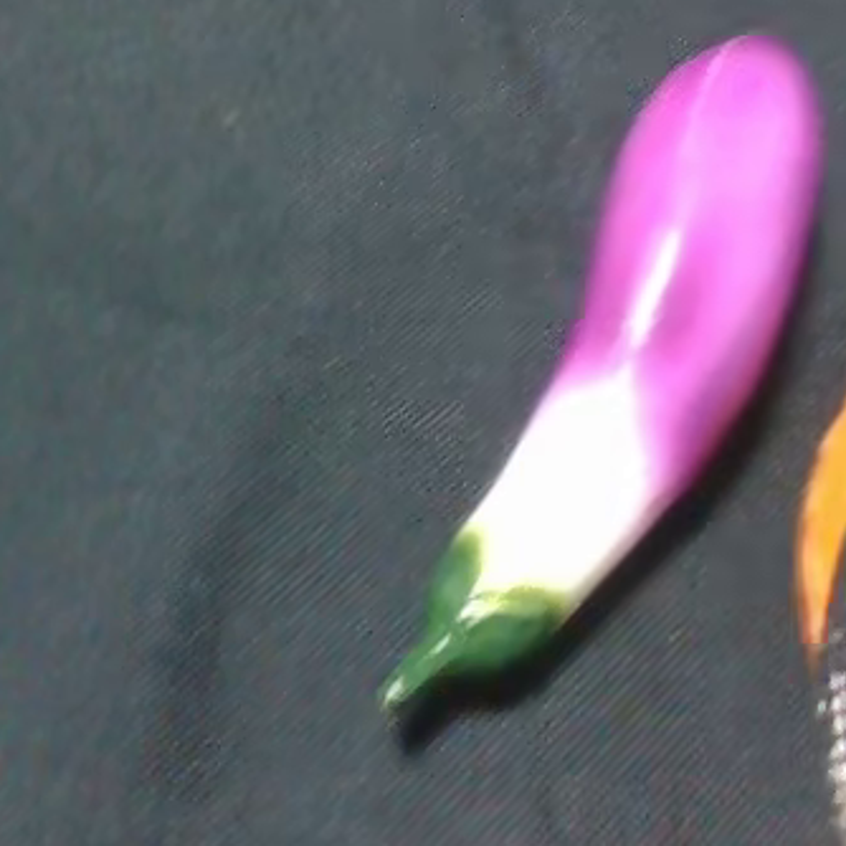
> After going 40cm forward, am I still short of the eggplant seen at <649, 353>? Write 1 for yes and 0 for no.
0
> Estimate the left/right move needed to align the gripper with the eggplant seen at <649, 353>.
right 9.3cm
